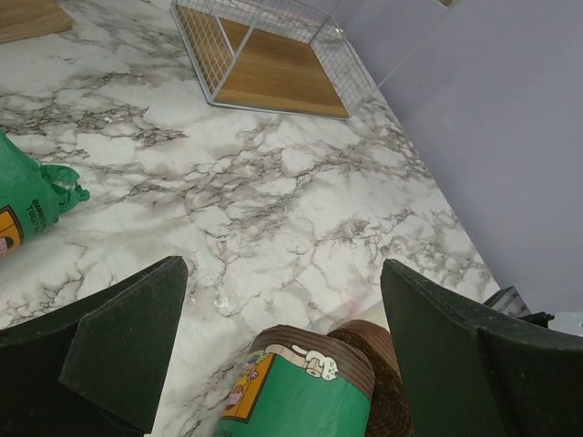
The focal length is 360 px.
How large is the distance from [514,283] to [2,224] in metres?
0.832

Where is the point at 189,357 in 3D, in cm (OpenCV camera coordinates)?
(-9.6, 12.4, 32.7)

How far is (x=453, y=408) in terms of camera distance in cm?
9.0

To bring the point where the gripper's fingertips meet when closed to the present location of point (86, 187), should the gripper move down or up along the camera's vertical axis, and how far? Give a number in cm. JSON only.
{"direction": "up", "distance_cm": 5.4}

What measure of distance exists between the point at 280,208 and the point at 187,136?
0.151 meters

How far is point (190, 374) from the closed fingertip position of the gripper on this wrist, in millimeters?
226

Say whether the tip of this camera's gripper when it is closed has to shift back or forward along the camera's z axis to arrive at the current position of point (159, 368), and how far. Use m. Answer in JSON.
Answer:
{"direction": "back", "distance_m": 0.032}

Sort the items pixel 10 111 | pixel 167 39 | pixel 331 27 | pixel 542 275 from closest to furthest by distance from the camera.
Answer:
pixel 10 111 → pixel 167 39 → pixel 542 275 → pixel 331 27

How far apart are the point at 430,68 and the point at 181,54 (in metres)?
0.547

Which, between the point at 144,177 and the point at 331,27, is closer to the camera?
the point at 144,177

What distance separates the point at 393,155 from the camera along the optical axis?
737 millimetres

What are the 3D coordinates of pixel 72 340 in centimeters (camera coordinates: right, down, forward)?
(-4.2, 2.2, 6.6)

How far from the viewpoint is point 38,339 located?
0.206 feet

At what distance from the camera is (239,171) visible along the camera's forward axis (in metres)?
0.473

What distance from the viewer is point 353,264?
0.512 m

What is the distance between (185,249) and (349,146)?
39.5cm

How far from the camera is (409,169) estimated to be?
75.1 cm

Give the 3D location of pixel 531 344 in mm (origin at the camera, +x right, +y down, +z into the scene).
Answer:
(44, 22, 65)

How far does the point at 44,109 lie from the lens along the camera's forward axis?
1.183ft

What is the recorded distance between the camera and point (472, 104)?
735 mm

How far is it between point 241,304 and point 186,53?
0.382 metres

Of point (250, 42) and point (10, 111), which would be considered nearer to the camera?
point (10, 111)

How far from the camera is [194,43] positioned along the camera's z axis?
53.0 centimetres

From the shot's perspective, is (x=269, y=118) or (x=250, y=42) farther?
(x=250, y=42)

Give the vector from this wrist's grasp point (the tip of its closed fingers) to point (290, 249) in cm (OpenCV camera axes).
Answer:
(0.2, 1.6, 30.8)

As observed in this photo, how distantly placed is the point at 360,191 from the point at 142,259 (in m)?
0.380

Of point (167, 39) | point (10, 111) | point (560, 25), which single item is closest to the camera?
point (10, 111)
